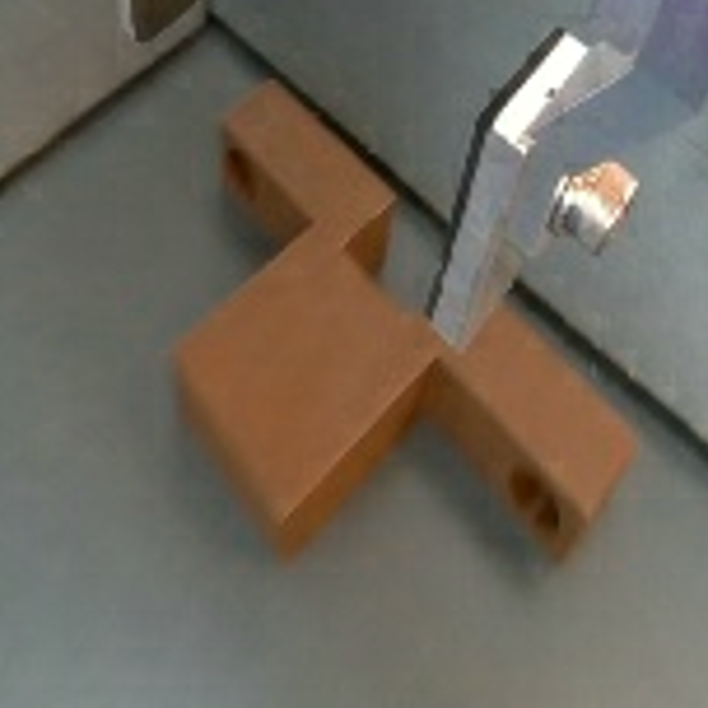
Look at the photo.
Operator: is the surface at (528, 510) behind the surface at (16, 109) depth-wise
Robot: no
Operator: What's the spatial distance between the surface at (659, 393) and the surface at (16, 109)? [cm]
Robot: Just about 27.4 centimetres.
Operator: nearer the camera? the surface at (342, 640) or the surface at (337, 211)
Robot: the surface at (342, 640)
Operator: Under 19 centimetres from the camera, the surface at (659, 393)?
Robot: no
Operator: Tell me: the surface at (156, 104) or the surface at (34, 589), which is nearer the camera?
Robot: That would be the surface at (34, 589).
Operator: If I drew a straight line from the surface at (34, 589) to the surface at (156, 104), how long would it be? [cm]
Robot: Close to 18.3 centimetres.
